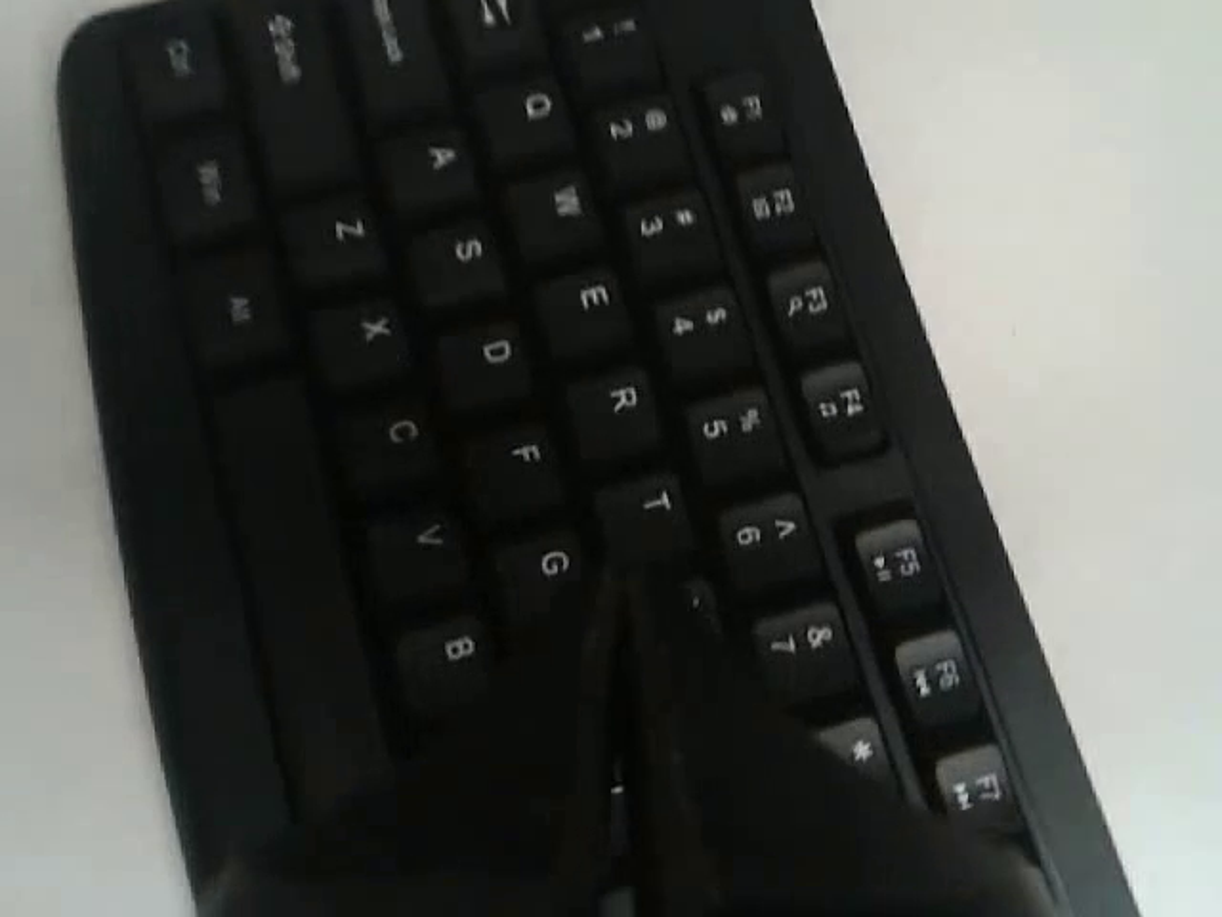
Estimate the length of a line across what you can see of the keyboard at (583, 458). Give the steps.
Actual span ≈ 14.7 cm
Edge pixels: (107, 458), (969, 458)
Span in pixels = 969 − 107 = 862 px
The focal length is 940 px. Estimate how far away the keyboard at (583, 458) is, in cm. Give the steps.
Distance = focal length × actual span ÷ span in pixels = 940 × 14.7 ÷ 862 = 16.0 cm
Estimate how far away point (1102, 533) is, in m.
0.180
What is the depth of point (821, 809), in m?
0.063
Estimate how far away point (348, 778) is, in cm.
14.9
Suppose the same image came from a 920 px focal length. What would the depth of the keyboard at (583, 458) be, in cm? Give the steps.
Distance = focal length × actual span ÷ span in pixels = 920 × 14.7 ÷ 862 = 15.7 cm
